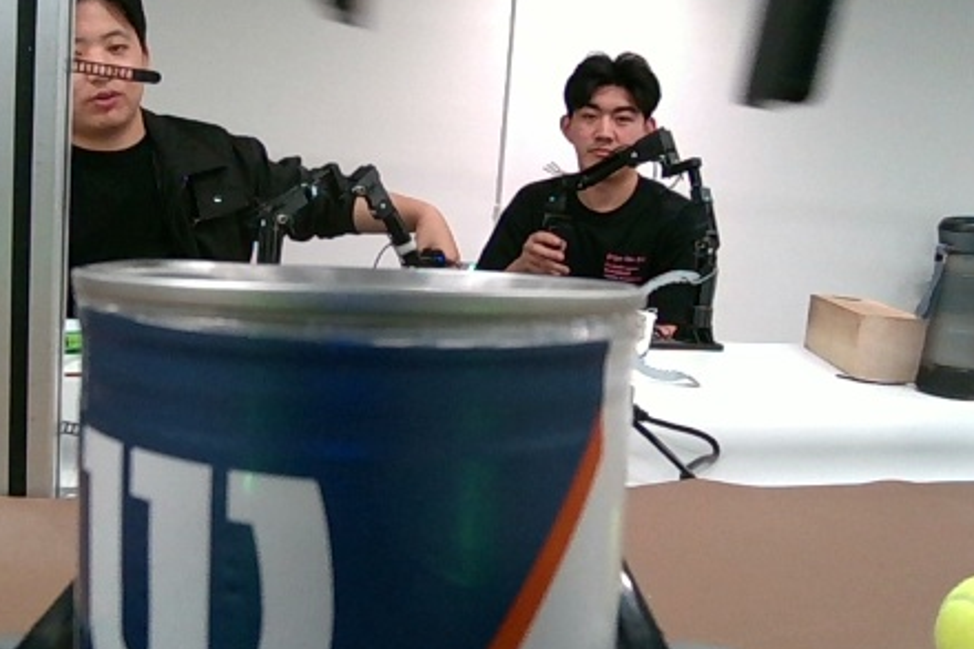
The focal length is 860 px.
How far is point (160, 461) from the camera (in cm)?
8.9
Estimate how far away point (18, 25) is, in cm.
48.1
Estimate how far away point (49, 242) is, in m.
0.496
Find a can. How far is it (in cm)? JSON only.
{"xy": [366, 521], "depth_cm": 8.4}
